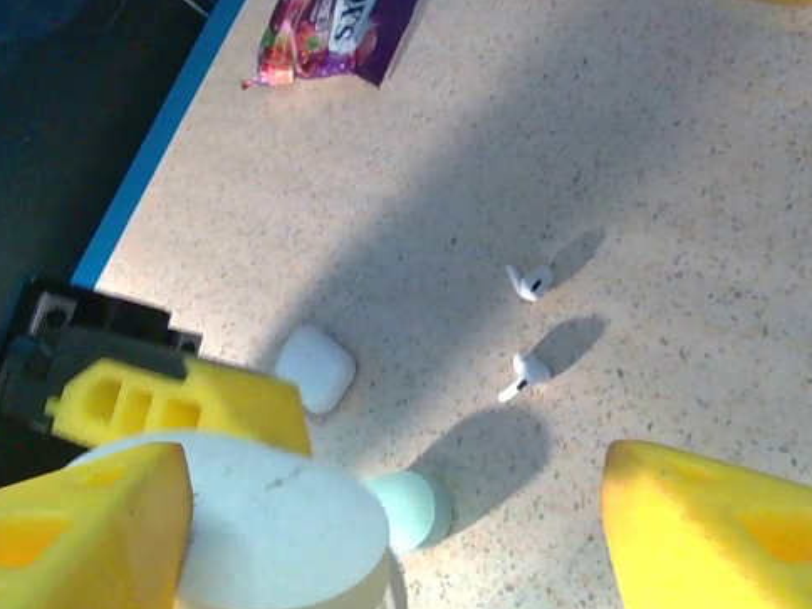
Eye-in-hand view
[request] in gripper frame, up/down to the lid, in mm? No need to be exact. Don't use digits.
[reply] down seven millimetres
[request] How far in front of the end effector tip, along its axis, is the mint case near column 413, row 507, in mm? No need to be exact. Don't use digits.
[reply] one hundred seventy-three millimetres
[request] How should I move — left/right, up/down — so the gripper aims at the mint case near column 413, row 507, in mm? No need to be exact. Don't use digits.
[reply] right thirteen millimetres, then down two hundred six millimetres
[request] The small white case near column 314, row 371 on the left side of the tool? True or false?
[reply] true
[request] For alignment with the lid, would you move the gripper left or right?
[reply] left
